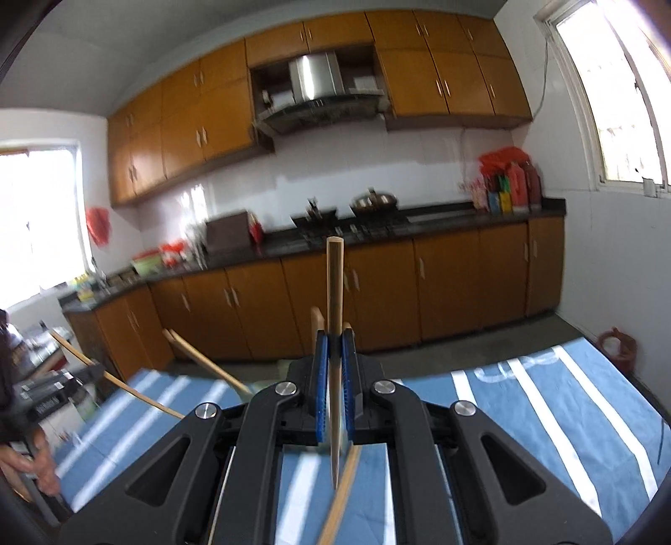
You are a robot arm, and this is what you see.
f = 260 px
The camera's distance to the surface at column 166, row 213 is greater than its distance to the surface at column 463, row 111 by 0.75 meters.
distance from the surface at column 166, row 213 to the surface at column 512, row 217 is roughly 2.85 meters
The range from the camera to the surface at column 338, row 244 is 0.10 meters.
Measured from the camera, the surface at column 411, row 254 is 1.40 meters away.
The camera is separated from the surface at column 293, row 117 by 1.44 meters.
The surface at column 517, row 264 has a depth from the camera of 1.35 meters.
